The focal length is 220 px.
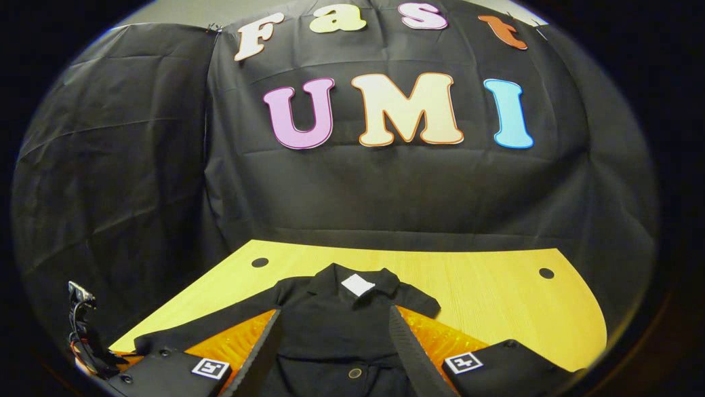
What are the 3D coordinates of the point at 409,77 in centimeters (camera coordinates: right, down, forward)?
(19.3, -45.8, 62.5)

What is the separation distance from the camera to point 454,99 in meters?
0.61

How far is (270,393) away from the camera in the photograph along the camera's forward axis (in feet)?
0.56

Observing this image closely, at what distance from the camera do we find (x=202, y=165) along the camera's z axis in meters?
0.80

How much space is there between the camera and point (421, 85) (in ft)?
2.03

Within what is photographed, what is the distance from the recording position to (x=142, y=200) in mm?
508

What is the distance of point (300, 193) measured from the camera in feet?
2.66

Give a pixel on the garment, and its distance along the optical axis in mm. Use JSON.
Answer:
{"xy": [341, 319], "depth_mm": 342}

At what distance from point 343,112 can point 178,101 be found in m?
0.68

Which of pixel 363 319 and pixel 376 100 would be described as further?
pixel 376 100

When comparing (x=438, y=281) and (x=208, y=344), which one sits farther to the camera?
(x=438, y=281)

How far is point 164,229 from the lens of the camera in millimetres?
595

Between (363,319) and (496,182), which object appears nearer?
(363,319)

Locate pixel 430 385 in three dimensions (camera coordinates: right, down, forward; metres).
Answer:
(0.035, 0.080, 0.053)

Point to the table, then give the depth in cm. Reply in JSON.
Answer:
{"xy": [511, 300], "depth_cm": 33.2}

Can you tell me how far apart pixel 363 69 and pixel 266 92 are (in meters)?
0.38

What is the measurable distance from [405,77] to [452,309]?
0.74 meters

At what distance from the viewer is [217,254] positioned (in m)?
0.84

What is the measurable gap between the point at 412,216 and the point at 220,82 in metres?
1.05
